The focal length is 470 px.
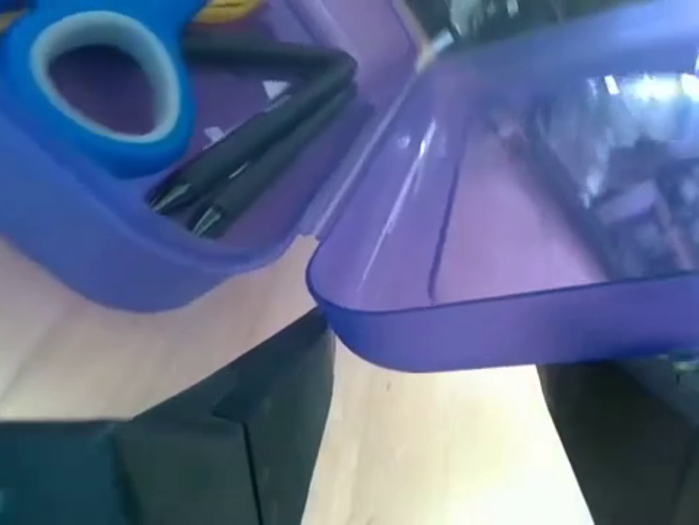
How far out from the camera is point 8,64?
0.330 feet

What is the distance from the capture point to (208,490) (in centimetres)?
5.5

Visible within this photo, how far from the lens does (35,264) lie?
9.5 centimetres

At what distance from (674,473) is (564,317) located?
0.078 ft

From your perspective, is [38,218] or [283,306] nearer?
[38,218]

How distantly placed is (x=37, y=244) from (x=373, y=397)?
0.316ft

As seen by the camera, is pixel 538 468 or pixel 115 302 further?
pixel 538 468

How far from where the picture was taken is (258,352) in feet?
0.278

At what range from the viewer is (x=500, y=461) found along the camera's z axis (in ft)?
0.612

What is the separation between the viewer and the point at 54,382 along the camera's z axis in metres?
0.089

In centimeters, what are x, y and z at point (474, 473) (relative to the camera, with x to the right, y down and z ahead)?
(4.6, 7.7, 17.0)

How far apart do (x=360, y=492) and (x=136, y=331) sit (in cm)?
7.3

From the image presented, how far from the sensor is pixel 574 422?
8.3 centimetres

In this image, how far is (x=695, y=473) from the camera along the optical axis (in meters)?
0.054

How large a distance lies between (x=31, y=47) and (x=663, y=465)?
0.454ft

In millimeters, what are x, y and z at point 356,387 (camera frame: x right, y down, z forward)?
(2, 38, 144)

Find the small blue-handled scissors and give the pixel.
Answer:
[89,66]

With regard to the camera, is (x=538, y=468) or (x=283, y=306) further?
(x=538, y=468)
